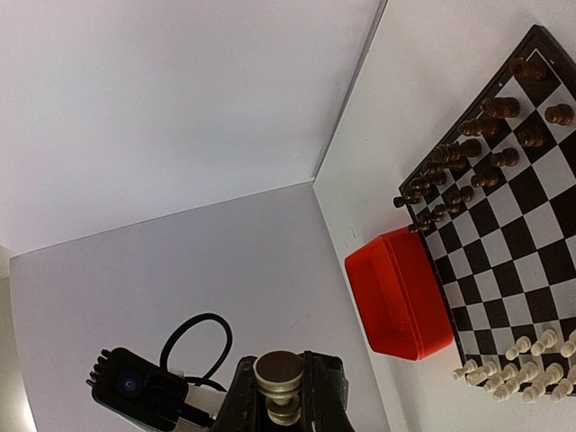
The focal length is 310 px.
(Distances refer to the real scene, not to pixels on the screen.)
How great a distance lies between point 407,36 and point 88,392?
3.270 feet

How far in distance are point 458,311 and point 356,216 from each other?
12.29 inches

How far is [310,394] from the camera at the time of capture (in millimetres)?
70

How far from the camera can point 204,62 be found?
15.17 inches

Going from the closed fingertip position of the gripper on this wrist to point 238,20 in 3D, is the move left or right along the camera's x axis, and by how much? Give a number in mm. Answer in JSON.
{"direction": "left", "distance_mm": 53}

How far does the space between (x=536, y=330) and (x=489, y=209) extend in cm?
12.4

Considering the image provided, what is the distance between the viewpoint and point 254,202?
838mm

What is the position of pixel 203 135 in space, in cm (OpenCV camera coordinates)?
(-14.2, -14.8, 54.1)

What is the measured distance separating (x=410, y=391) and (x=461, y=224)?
1.301 feet

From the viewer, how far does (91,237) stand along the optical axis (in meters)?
0.763

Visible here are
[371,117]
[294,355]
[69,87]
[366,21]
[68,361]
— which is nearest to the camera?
[294,355]

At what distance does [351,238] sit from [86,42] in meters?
0.600

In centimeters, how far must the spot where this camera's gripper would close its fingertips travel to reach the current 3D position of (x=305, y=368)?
1.4

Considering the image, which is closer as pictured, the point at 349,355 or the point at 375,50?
the point at 375,50

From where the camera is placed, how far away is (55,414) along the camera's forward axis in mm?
572

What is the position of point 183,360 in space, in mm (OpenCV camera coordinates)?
(-241, 353, 676)

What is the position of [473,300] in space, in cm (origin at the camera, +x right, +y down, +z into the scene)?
(21.2, 9.3, 28.8)

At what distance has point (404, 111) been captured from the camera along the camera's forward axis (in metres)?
0.362

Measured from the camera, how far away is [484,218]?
25.4 centimetres

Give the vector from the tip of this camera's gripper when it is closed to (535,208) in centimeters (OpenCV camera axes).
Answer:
(20.5, -5.9, 9.9)

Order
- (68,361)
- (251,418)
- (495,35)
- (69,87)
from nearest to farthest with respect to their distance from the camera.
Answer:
(251,418)
(495,35)
(69,87)
(68,361)

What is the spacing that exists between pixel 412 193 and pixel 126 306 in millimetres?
716

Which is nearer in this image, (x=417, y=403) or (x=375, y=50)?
(x=375, y=50)

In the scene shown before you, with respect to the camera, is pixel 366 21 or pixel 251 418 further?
pixel 366 21

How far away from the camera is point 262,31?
14.29 inches

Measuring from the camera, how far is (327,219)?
2.614 feet

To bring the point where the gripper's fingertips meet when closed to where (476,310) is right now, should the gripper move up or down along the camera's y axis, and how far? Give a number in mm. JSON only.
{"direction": "down", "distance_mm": 51}
